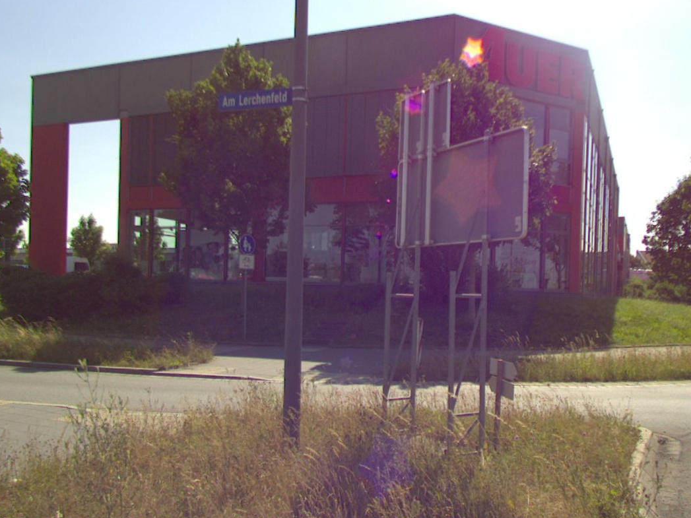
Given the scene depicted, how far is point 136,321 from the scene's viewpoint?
22.4 m

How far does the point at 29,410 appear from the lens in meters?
8.20

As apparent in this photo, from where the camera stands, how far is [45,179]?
35.5 metres

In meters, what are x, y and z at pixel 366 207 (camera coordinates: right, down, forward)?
(1.04, -2.39, 31.83)

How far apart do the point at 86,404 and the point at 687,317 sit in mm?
22621

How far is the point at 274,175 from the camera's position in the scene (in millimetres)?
24487

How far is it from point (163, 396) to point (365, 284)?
18.7 metres

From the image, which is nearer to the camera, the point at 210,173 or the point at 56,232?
the point at 210,173

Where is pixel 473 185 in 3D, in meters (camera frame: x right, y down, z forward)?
(1.16, -0.64, 5.98)

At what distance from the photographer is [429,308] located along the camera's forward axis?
76.8ft

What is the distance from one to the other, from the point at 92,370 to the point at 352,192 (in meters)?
16.2

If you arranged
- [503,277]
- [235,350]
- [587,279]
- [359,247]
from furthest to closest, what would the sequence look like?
[587,279], [359,247], [503,277], [235,350]

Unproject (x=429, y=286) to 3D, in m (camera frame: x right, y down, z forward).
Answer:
(3.04, 0.97, 23.61)

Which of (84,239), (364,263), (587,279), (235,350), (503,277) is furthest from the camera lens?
(84,239)

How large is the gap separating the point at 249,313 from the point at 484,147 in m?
18.2

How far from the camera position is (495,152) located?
5.77 meters

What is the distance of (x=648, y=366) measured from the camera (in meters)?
13.0

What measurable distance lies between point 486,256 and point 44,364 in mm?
11665

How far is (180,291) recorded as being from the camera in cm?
2471

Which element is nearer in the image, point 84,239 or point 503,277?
point 503,277

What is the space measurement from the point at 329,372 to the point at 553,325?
32.8ft

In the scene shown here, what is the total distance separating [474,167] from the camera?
19.6 ft

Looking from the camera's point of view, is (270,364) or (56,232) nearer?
(270,364)
